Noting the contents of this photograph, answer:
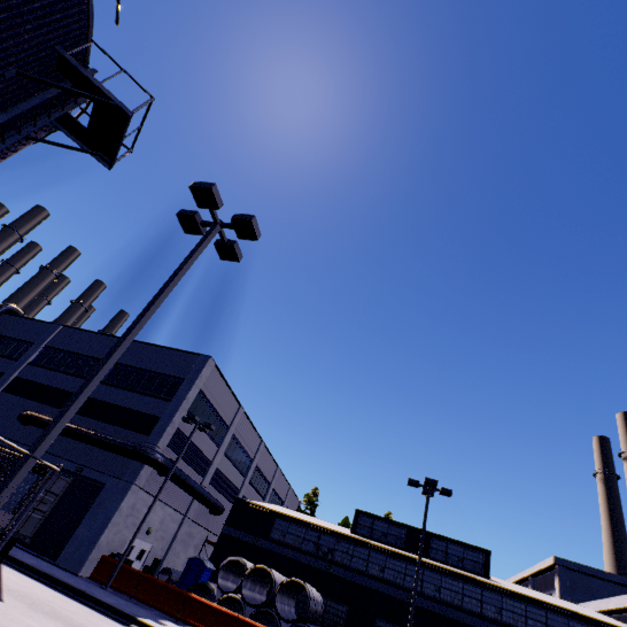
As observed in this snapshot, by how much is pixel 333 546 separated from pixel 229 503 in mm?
12897

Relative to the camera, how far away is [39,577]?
16.0 metres

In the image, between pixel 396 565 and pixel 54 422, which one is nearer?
pixel 54 422

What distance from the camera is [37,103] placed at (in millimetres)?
9360

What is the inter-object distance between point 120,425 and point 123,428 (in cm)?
46

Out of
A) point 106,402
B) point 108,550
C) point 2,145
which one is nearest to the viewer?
point 2,145

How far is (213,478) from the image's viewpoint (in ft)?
105

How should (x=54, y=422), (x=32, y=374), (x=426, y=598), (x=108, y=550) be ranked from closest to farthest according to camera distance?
1. (x=54, y=422)
2. (x=108, y=550)
3. (x=426, y=598)
4. (x=32, y=374)

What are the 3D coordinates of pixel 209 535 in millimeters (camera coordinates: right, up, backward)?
(-9462, -20306, -32751)

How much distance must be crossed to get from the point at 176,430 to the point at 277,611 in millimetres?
13147

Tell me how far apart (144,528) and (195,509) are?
571 cm

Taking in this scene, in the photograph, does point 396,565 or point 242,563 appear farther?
point 396,565

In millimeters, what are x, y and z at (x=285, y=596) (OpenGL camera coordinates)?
(-1687, -17010, -21303)

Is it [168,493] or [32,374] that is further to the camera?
[32,374]

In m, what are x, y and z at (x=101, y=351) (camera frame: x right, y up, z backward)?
(-17.85, -3.33, -31.21)

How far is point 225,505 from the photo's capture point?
34842mm

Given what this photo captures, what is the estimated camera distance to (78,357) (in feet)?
103

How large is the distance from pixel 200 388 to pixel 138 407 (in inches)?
175

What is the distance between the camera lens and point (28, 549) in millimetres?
21419

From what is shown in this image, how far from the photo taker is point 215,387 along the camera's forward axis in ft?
99.6

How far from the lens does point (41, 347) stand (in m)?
32.5

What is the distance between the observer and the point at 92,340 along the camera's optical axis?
32.3 m

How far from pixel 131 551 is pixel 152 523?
1.94 metres
